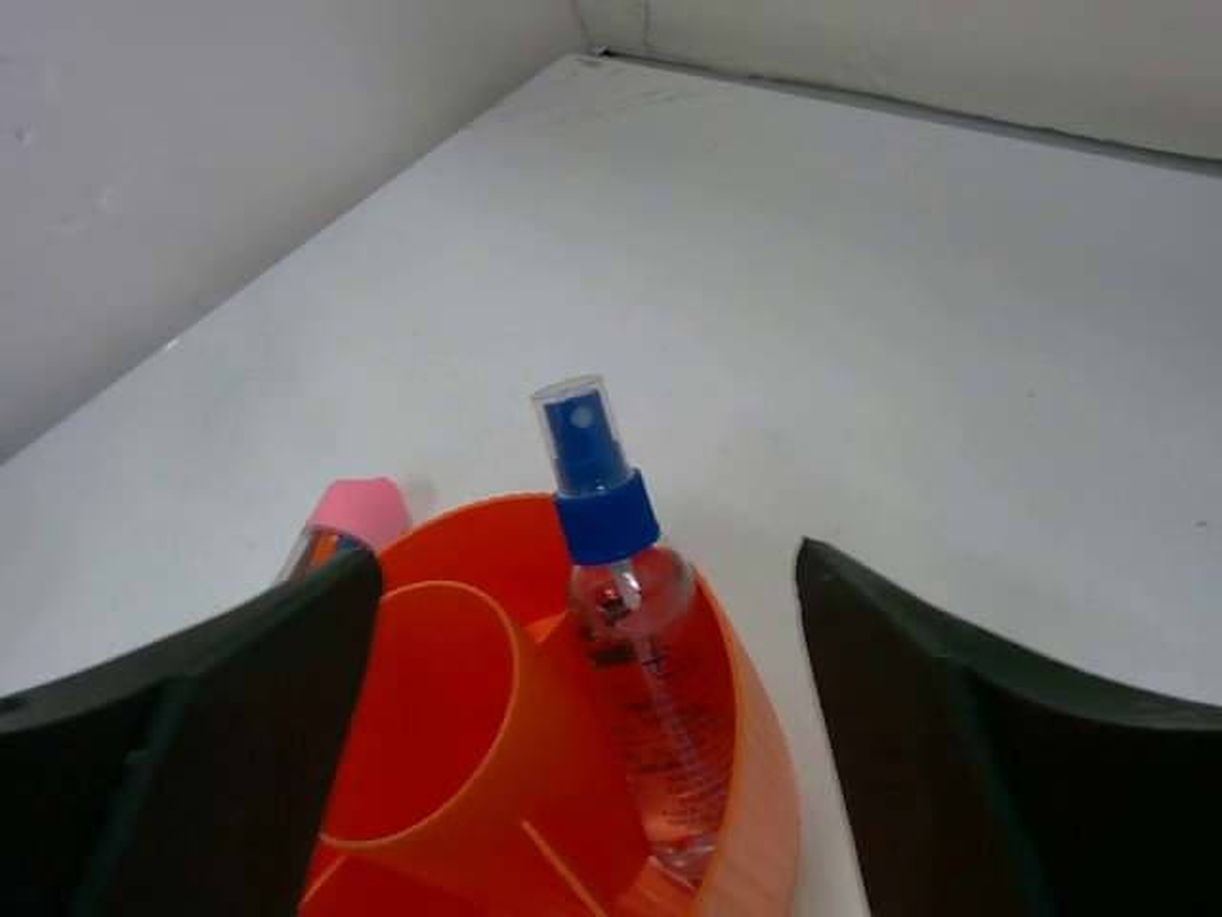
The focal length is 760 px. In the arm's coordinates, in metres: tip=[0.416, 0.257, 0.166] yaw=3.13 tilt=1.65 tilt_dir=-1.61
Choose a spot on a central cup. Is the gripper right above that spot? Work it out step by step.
Central cup: at (449, 717)
Going straight down, the gripper lands at: (651, 662)
Error right in the picture ~ -0.061 m
Error up in the picture ~ 0.002 m
Picture right, in the arm's axes = (cos(yaw), sin(yaw)) = (cos(3.13), sin(3.13)) = (-1.000, 0.012)
Picture up, in the arm's axes = (-sin(yaw), cos(yaw)) = (-0.012, -1.000)
Move = error right * picture right + error up * picture up = -0.061 * (-1.000, 0.012) + 0.002 * (-0.012, -1.000) = (0.061, -0.003) m
Target = tip + move = (0.416, 0.257) + (0.061, -0.003) = (0.477, 0.254) m
Length of the move = sqrt(0.061**2 + (-0.003)**2) = 0.061 m
Lined up (within 0.02 m)? 0.061 >= 0.02, so no
